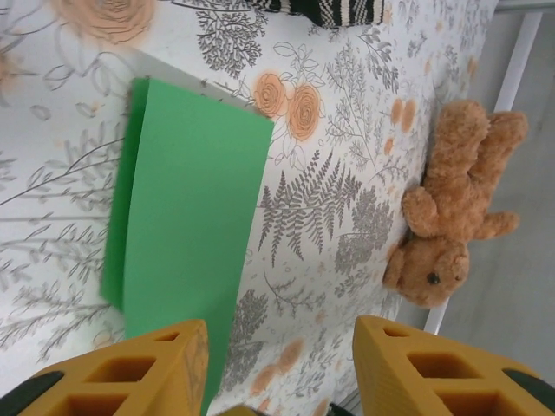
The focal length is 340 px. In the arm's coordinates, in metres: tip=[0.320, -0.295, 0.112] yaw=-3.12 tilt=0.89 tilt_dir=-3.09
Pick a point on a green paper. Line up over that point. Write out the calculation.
Green paper: pixel (203, 149)
Spot straight below the gripper: (103, 229)
Error right in the image ≈ 0.058 m
Error up in the image ≈ 0.026 m
Image right, in the arm's axes = (cos(yaw), sin(yaw)) = (cos(-3.12), sin(-3.12)) = (-1.000, -0.022)
Image up, in the arm's axes = (-sin(yaw), cos(yaw)) = (0.022, -1.000)
Move = error right × image right + error up × image up = 0.058 × (-1.000, -0.022) + 0.026 × (0.022, -1.000) = (-0.057, -0.027) m
Target = tip + move = (0.320, -0.295) + (-0.057, -0.027) = (0.263, -0.322) m
Length of the move = √((-0.057)² + (-0.027)²) = 0.063 m
Lined up already (within 0.02 m)? 0.063 ≥ 0.02, so no
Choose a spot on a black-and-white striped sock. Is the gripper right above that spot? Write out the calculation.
Black-and-white striped sock: pixel (326, 13)
Spot straight below the gripper: (103, 229)
Error right in the image ≈ 0.151 m
Error up in the image ≈ 0.094 m
Image right, in the arm's axes = (cos(yaw), sin(yaw)) = (cos(-3.12), sin(-3.12)) = (-1.000, -0.022)
Image up, in the arm's axes = (-sin(yaw), cos(yaw)) = (0.022, -1.000)
Move = error right × image right + error up × image up = 0.151 × (-1.000, -0.022) + 0.094 × (0.022, -1.000) = (-0.149, -0.097) m
Target = tip + move = (0.320, -0.295) + (-0.149, -0.097) = (0.171, -0.392) m
Length of the move = √((-0.149)² + (-0.097)²) = 0.178 m
Lined up (within 0.02 m)? 0.178 ≥ 0.02, so no
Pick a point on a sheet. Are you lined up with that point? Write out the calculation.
Sheet: pixel (353, 95)
Spot straight below the gripper: (103, 229)
Error right in the image ≈ 0.225 m
Error up in the image ≈ 0.037 m
Image right, in the arm's axes = (cos(yaw), sin(yaw)) = (cos(-3.12), sin(-3.12)) = (-1.000, -0.022)
Image up, in the arm's axes = (-sin(yaw), cos(yaw)) = (0.022, -1.000)
Move = error right × image right + error up × image up = 0.225 × (-1.000, -0.022) + 0.037 × (0.022, -1.000) = (-0.224, -0.042) m
Target = tip + move = (0.320, -0.295) + (-0.224, -0.042) = (0.096, -0.337) m
Length of the move = √((-0.224)² + (-0.042)²) = 0.228 m
Lined up (within 0.02 m)? 0.228 ≥ 0.02, so no
